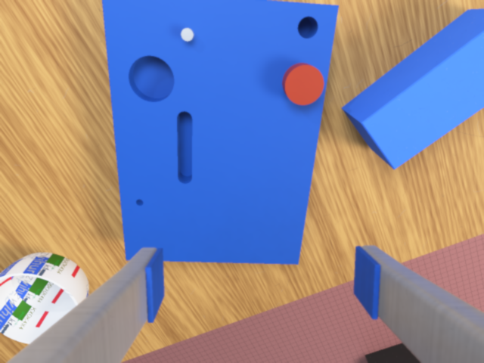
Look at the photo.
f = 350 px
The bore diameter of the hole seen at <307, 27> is 1.4 centimeters.
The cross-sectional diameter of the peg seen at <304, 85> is 2.6 centimeters.
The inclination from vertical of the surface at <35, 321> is 9°.
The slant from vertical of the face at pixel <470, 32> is 0°.
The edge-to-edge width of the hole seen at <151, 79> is 3.1 centimeters.
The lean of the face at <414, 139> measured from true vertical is 90°.
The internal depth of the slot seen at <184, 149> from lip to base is 1.5 centimeters.
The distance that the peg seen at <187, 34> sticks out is 0.6 centimeters.
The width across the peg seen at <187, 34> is 0.8 centimeters.
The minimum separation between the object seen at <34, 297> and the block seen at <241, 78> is 5.6 centimeters.
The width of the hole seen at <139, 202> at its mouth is 0.6 centimeters.
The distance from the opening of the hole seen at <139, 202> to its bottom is 0.5 centimeters.
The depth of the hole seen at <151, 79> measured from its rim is 1.3 centimeters.
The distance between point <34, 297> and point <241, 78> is 29.8 centimeters.
